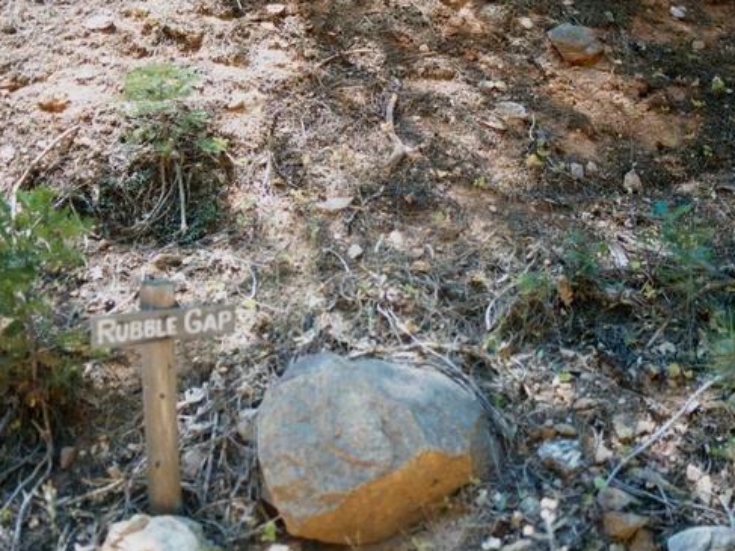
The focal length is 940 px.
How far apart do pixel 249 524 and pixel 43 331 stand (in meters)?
1.20

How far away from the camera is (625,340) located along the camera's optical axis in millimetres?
4154

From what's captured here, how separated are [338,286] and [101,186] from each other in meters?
1.36

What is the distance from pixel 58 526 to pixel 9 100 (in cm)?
255

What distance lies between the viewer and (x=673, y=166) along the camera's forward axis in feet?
17.0

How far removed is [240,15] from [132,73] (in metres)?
1.07

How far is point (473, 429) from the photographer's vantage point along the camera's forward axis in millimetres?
3577

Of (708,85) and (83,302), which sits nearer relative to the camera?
(83,302)

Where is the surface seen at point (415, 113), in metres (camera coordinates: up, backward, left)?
(0.90, -5.25, -0.27)

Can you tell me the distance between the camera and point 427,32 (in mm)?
5712

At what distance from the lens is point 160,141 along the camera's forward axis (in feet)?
15.7

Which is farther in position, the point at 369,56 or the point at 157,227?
the point at 369,56

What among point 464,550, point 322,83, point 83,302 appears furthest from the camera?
point 322,83

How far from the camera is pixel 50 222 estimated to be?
3681mm

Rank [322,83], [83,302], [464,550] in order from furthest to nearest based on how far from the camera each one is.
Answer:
1. [322,83]
2. [83,302]
3. [464,550]

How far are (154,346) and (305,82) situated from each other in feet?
8.01

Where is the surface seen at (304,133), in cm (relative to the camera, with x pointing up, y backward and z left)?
(76, -505, 34)

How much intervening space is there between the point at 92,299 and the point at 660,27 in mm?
3953

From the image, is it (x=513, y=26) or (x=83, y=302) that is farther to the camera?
(x=513, y=26)

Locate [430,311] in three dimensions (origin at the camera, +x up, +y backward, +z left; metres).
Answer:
(-0.16, -4.14, -0.28)

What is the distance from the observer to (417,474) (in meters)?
3.43

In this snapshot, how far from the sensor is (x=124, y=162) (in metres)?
4.74

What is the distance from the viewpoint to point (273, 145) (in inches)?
195
